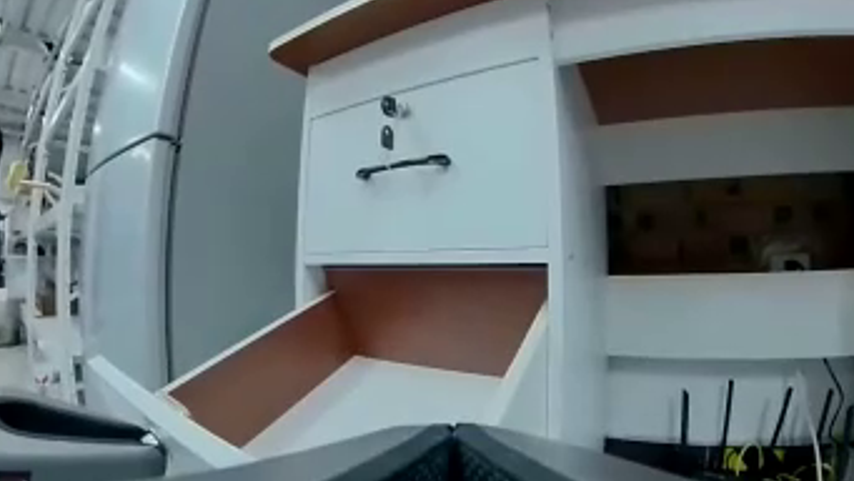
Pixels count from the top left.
Query: Let me know the depth of the drawer @ 484,124.
Result: roughly 0.348 m
Query: Please work out how wide the drawer @ 484,124 is.
Result: roughly 0.172 m
